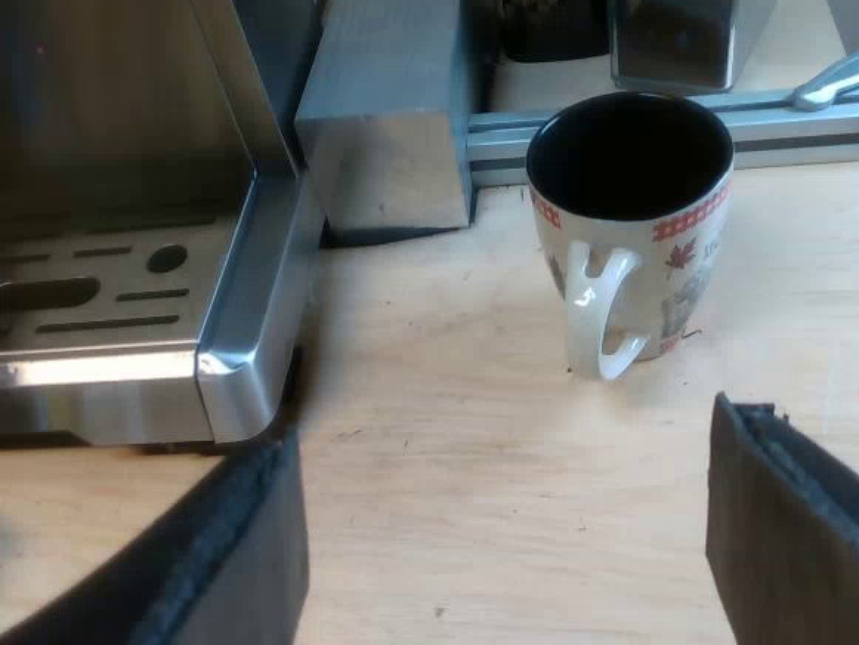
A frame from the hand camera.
> What length does the white mug at (633, 222) have? (in cm) Digits only.
11.7
> Does the white mug at (633, 222) measure less than 3.5 centimeters from side to side?
No.
> Which has more distance from the camera: the white mug at (633, 222) or the rail at (813, 123)?
rail
> Between the rail at (813, 123) and the grinder-like container at (676, 8), what's the distance? (in cm) Digits only.
10.5
> What's the distance from my viewpoint to the grinder-like container at (676, 8)? (in cm) Digits only.
51.5
